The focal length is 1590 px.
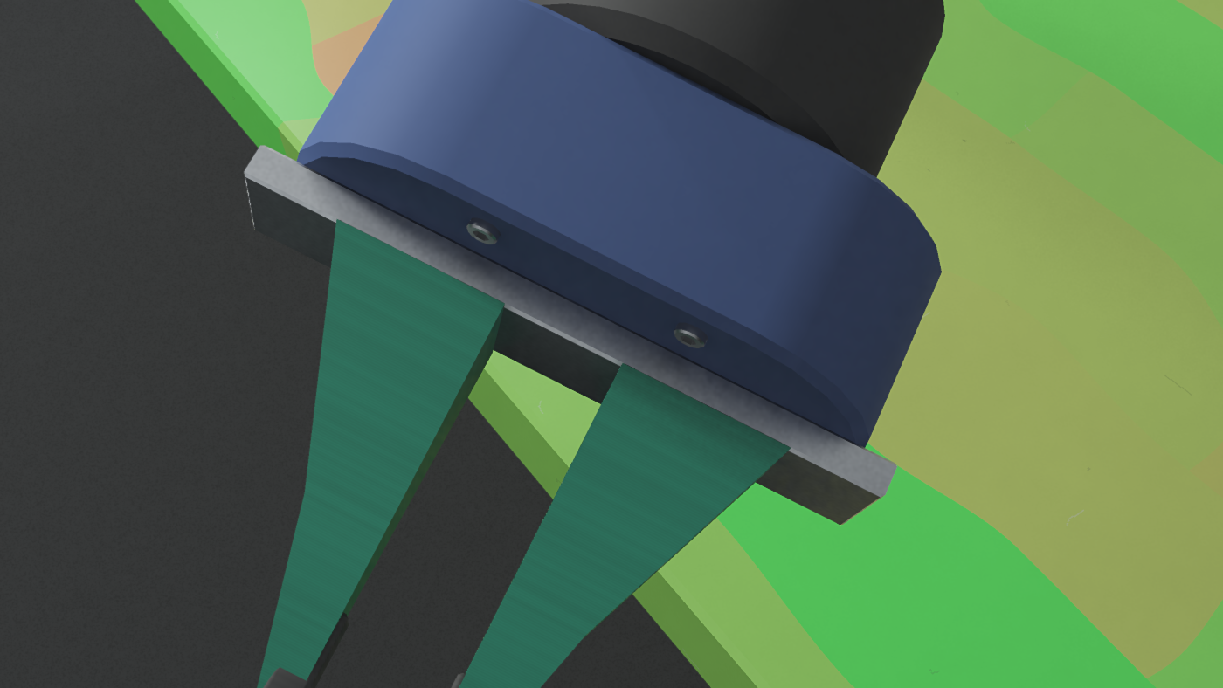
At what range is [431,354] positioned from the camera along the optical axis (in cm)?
23.8

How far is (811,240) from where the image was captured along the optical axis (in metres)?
0.23

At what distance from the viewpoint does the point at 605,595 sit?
0.23 metres

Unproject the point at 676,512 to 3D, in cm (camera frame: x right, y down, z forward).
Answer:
(1.0, 2.5, 23.7)

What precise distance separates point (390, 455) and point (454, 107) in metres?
0.05

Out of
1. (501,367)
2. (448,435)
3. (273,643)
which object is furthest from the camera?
(448,435)

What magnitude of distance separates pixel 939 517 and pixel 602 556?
0.20 meters

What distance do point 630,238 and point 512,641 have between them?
0.200ft

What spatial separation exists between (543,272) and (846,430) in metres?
0.05

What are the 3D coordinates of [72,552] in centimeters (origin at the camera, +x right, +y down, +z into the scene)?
(-41.3, 16.0, 122.0)

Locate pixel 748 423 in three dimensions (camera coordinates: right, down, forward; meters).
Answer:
(0.021, 0.012, 0.242)

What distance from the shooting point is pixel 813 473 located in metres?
0.25

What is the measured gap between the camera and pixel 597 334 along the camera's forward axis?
0.24 metres

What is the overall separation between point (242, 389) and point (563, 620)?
44.28 inches

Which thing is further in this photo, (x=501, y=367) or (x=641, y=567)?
(x=501, y=367)

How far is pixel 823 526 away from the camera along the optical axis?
0.41 m

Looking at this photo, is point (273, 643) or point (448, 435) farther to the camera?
point (448, 435)

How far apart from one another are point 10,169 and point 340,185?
1336 millimetres

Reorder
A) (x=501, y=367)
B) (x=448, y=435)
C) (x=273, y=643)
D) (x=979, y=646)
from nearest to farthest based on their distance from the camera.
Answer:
(x=273, y=643), (x=979, y=646), (x=501, y=367), (x=448, y=435)

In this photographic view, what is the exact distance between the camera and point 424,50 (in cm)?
23.7

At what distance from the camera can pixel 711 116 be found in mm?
237

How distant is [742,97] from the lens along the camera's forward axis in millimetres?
238
